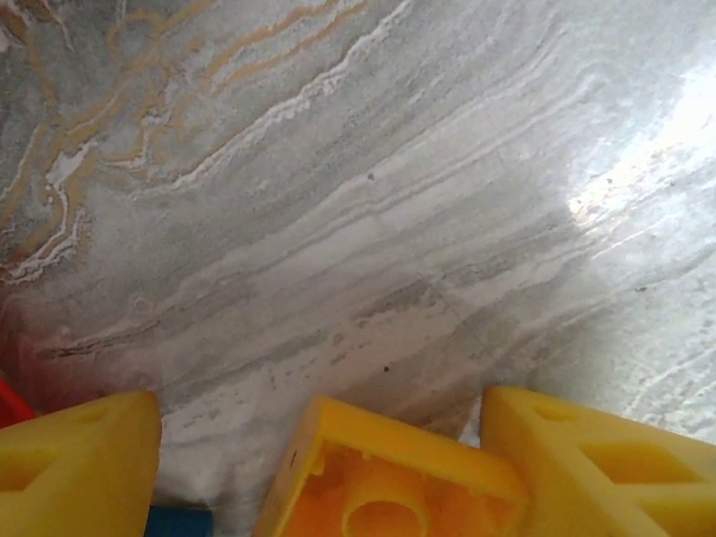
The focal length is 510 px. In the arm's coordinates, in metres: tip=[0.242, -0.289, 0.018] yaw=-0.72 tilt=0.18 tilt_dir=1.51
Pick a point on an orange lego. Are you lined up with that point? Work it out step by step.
Orange lego: pixel (388, 487)
Spot straight below the gripper: (316, 419)
Offset right in the image ≈ 0.012 m
Offset up in the image ≈ 0.001 m
Image right, in the arm's axes = (cos(yaw), sin(yaw)) = (cos(-0.72), sin(-0.72)) = (0.752, -0.659)
Image up, in the arm's axes = (-sin(yaw), cos(yaw)) = (0.659, 0.752)
Move = offset right × image right + offset up × image up = 0.012 × (0.752, -0.659) + 0.001 × (0.659, 0.752) = (0.010, -0.007) m
Goal = tip + move = (0.242, -0.289) + (0.010, -0.007) = (0.252, -0.296) m
Distance to move = √(0.010² + (-0.007)²) = 0.012 m
Lined up (within 0.02 m)? 0.012 < 0.02, so yes
